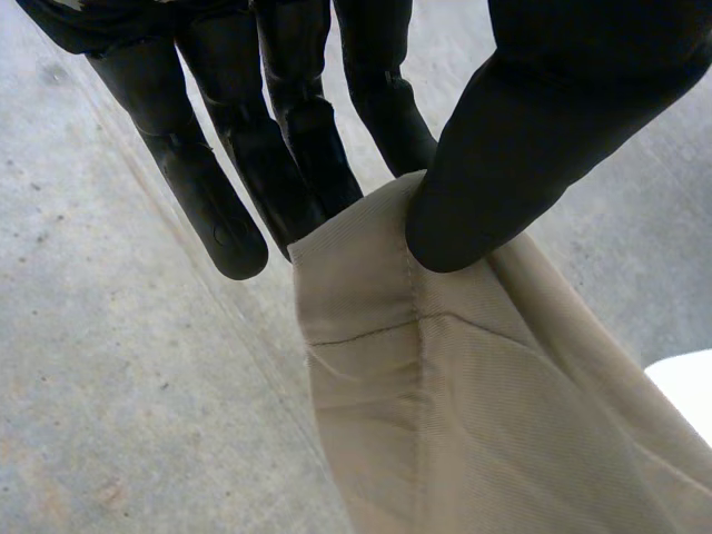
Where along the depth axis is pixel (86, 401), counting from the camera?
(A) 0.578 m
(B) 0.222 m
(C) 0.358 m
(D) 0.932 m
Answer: (A) 0.578 m
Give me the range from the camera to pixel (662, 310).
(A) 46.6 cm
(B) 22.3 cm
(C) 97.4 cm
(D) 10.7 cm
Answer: (C) 97.4 cm
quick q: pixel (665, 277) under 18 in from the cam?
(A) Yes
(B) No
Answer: (B) No
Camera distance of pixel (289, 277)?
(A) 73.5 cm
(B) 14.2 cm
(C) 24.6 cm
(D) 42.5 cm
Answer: (A) 73.5 cm
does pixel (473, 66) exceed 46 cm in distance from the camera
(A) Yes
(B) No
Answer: (A) Yes
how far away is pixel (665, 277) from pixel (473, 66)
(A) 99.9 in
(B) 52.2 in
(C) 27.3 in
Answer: (C) 27.3 in
